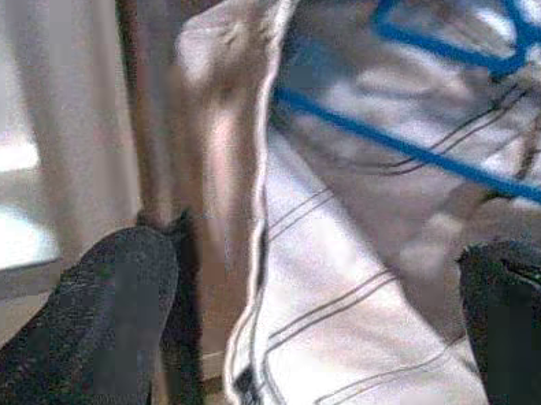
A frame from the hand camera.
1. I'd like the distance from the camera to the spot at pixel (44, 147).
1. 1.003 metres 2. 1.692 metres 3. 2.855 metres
1. 1.003 metres
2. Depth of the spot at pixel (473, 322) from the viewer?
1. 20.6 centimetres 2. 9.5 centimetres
2. 9.5 centimetres
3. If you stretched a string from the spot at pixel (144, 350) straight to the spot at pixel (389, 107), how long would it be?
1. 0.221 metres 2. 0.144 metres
1. 0.221 metres
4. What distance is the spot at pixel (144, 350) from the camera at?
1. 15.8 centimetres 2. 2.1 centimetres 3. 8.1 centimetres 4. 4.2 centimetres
3. 8.1 centimetres
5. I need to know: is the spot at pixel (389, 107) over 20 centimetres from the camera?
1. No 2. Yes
2. Yes
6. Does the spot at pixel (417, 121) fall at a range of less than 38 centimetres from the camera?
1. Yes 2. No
1. Yes
